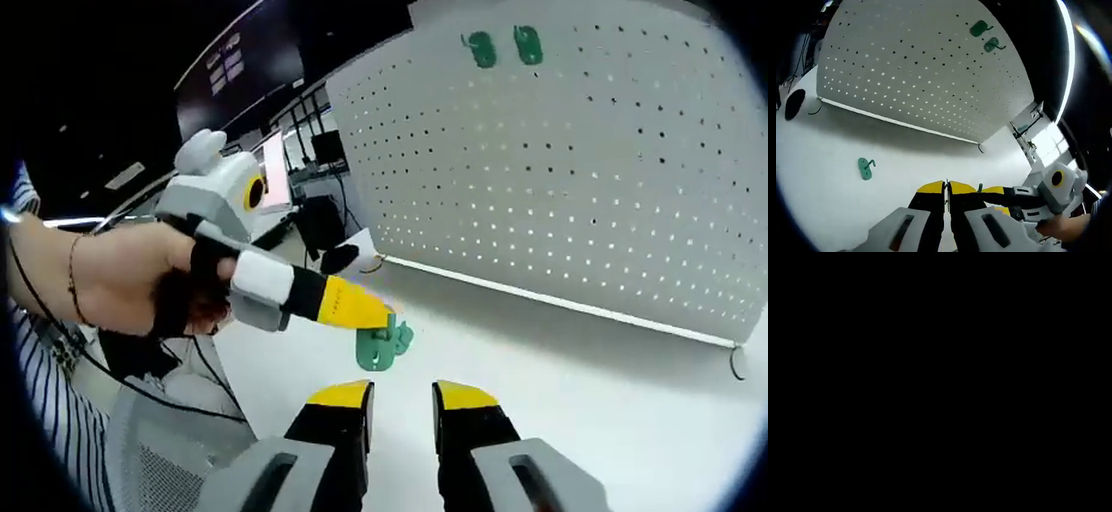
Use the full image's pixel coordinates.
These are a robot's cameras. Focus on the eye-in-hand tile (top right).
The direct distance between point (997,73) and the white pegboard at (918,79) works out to 8.1 in.
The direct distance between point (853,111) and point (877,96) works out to 3.6 in.
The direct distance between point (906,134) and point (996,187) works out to 10.3 in.
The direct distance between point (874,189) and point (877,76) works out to 9.0 in.
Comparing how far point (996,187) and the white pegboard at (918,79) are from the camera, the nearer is point (996,187).
